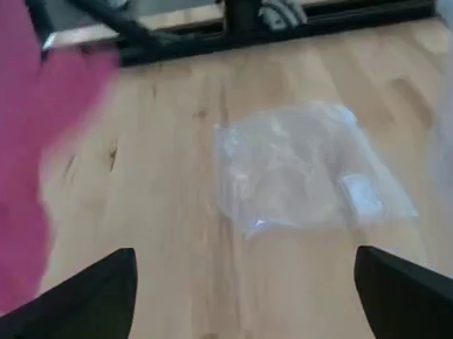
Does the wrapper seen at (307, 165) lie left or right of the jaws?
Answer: It's right for the wrapper seen at (307, 165).
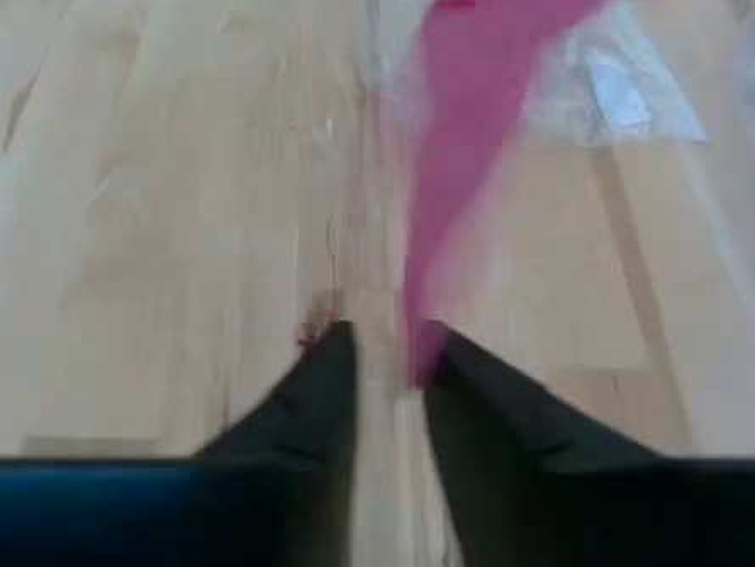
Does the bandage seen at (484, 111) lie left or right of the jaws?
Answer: It's right for the bandage seen at (484, 111).
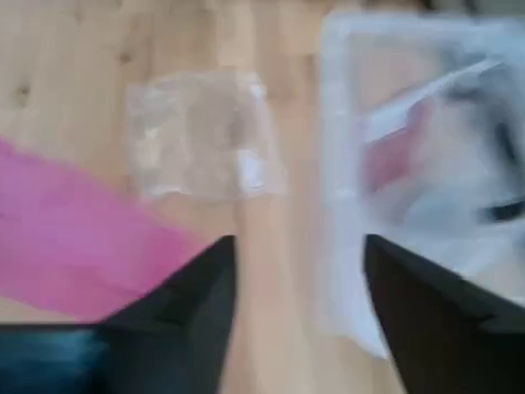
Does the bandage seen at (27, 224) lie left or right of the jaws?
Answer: It's left for the bandage seen at (27, 224).
